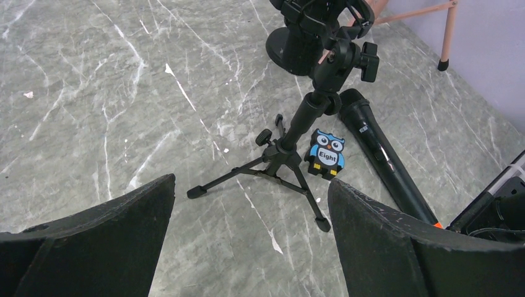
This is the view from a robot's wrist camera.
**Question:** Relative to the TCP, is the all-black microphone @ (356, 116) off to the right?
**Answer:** Yes.

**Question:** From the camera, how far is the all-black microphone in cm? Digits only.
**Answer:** 41.5

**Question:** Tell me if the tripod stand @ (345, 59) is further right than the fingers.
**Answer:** Yes.

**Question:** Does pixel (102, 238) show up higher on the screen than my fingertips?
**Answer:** No.

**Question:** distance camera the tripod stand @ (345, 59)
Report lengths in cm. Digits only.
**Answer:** 18.4

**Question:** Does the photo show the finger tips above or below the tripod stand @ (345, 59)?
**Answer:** Below.

